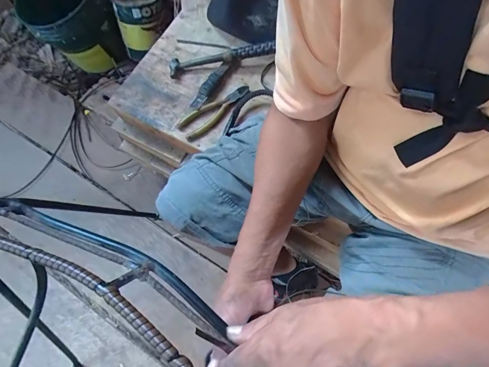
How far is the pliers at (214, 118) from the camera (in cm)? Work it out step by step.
Opposite edges: (186, 135), (249, 90)
Physical span across the line of sight ≈ 16.5 cm
Span in pixels = √((249 - 186)² + (135 - 90)²) = 77 px
Focal length ≈ 290 px
Depth = focal length · physical span / span in pixels = 290 · 16.5 / 77 = 62.1 cm
